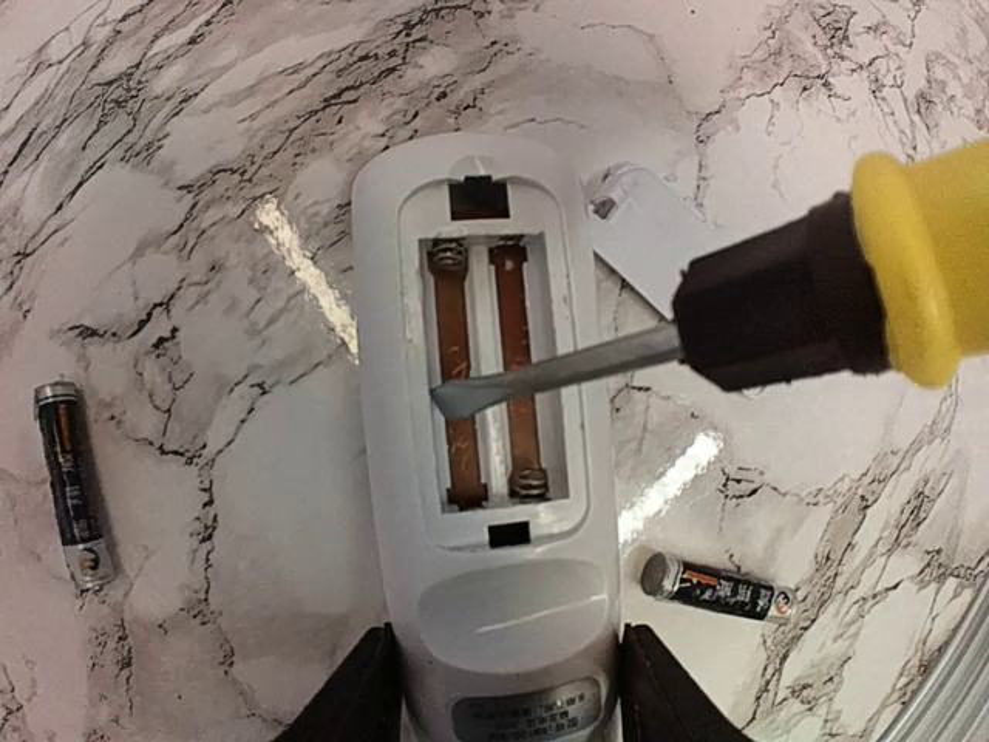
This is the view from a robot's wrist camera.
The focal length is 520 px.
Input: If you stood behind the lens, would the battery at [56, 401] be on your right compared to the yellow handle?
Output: No.
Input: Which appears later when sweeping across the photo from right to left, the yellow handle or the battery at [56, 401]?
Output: The battery.
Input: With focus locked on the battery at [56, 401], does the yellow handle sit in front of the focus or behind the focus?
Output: In front of the focus.
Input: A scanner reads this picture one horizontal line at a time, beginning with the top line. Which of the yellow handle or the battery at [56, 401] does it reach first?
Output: The yellow handle.
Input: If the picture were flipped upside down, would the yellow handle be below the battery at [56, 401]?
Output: Yes.
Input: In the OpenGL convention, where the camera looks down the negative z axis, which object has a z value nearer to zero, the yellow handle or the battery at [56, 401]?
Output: The yellow handle.
